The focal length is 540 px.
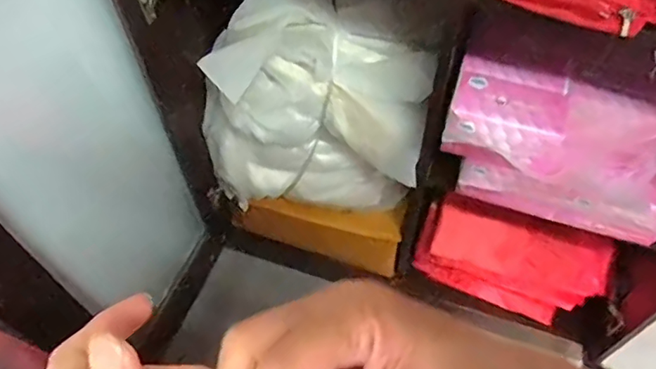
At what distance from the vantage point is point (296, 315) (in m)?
0.195

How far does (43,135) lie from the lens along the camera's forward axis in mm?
985

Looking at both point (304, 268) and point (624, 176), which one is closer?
point (624, 176)

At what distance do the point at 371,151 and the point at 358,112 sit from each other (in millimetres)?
64

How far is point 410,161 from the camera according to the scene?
80.0cm

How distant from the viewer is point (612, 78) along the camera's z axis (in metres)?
0.689

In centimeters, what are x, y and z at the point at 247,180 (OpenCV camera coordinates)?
(-14.7, -0.8, 100.7)

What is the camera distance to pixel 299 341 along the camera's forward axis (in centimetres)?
17.5

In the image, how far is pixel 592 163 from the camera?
679 millimetres

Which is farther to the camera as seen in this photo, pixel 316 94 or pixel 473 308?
pixel 473 308

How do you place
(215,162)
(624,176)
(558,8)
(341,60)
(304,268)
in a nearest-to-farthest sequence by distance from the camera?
(558,8), (624,176), (341,60), (215,162), (304,268)

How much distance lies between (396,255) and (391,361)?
914 mm

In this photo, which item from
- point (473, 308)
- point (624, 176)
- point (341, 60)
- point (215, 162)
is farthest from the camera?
point (473, 308)

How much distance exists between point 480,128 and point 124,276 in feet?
2.519

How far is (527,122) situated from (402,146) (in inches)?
7.68

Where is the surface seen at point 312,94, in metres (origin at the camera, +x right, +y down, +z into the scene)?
(-0.022, -0.131, 0.787)

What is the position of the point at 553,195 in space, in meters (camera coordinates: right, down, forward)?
(0.297, 0.014, 0.694)

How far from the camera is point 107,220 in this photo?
104.2 centimetres

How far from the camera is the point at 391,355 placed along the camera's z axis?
0.185 m

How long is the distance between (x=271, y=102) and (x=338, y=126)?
0.105 m

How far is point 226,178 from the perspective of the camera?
1.008 metres

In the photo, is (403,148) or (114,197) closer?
(403,148)

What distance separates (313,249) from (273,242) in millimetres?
100
